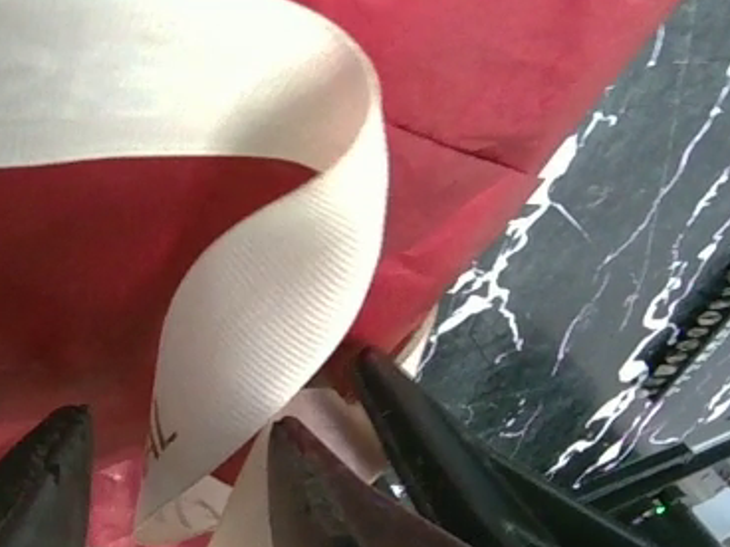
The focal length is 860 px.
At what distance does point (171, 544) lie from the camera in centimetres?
16.7

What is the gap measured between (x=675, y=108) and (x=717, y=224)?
8.4 cm

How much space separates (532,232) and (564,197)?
0.042 feet

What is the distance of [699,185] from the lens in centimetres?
29.2

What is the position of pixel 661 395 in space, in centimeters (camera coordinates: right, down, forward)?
(13.0, 5.6, 41.7)

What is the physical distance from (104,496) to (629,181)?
0.179 m

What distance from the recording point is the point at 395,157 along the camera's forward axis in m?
0.126

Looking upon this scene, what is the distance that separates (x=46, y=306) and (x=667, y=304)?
281mm

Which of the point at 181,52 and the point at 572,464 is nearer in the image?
the point at 181,52

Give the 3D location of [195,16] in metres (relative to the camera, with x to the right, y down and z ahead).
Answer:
(-0.018, -0.027, 0.089)

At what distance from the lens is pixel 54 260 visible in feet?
0.359

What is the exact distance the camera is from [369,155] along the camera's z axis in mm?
114

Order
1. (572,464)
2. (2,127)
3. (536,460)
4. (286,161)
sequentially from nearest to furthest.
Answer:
(2,127), (286,161), (536,460), (572,464)

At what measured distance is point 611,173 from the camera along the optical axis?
25.8cm

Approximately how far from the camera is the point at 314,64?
0.334ft

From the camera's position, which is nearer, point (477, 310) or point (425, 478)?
point (425, 478)

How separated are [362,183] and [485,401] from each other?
222 millimetres

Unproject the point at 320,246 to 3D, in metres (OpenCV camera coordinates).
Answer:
(-0.006, -0.004, 0.119)

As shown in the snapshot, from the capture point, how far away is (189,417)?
0.439ft

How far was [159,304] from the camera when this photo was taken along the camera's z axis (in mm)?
127

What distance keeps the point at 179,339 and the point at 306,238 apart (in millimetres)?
27

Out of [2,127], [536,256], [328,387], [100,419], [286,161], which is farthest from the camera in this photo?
[536,256]

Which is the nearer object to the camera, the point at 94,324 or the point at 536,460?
the point at 94,324
